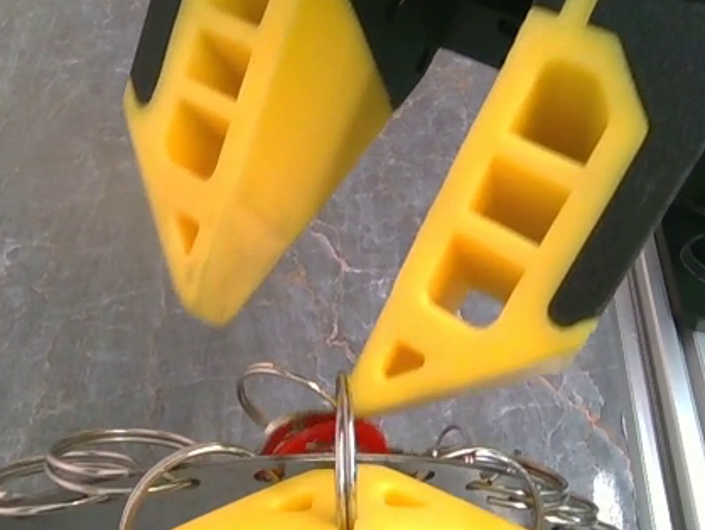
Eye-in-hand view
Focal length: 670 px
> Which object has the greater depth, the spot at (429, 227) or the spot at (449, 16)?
The spot at (449, 16).
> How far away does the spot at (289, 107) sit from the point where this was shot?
0.104 m.
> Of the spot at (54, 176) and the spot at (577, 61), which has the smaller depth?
The spot at (577, 61).
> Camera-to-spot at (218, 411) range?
0.310 m.
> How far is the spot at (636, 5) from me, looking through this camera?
0.076 m.
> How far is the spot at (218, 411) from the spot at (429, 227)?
0.245 m.
